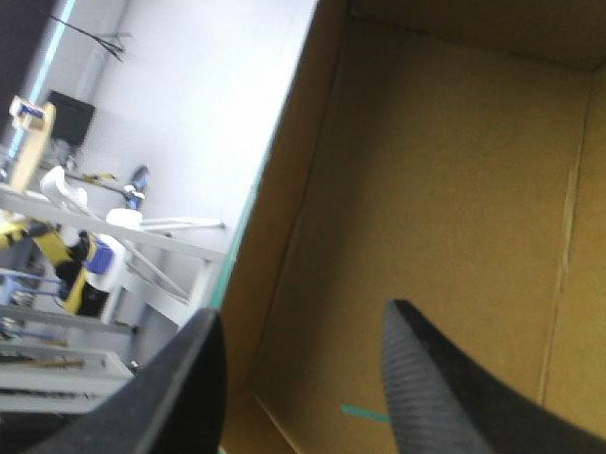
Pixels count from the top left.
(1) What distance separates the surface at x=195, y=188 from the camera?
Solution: The depth is 342 centimetres.
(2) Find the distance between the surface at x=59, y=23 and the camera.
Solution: Estimated at 498 centimetres.
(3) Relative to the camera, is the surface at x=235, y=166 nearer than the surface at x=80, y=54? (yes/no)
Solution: yes
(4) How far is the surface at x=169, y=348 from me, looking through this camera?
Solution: Depth: 10 centimetres.
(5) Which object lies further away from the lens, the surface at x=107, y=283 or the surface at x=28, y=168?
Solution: The surface at x=28, y=168 is deeper.
